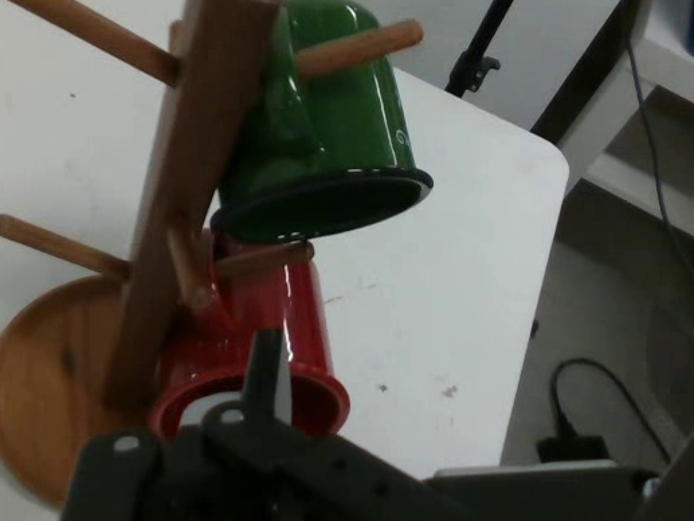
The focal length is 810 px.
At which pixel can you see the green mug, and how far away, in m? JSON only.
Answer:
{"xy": [326, 122], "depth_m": 0.280}

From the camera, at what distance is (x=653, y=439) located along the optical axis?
4.100 feet

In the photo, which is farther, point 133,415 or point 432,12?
point 432,12

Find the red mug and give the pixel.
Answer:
(278, 325)

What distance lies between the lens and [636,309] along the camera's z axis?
4.573 ft

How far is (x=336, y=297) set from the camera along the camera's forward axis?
562mm

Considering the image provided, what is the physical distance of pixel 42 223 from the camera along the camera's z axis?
0.52m

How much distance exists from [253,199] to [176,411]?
158 millimetres

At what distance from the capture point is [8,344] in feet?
1.47

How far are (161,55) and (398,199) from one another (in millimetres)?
116

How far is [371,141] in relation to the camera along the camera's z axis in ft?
0.94

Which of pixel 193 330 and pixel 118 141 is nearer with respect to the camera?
pixel 193 330

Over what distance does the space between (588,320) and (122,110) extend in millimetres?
963

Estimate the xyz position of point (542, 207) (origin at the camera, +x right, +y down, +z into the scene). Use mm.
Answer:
(162, -44, 675)

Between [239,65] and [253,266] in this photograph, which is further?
[253,266]

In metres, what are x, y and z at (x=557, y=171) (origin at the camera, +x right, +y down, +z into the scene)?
(0.181, -0.077, 0.704)

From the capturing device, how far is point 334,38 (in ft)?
0.98

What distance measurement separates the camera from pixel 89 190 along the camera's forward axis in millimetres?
545

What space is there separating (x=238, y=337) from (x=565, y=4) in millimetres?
837
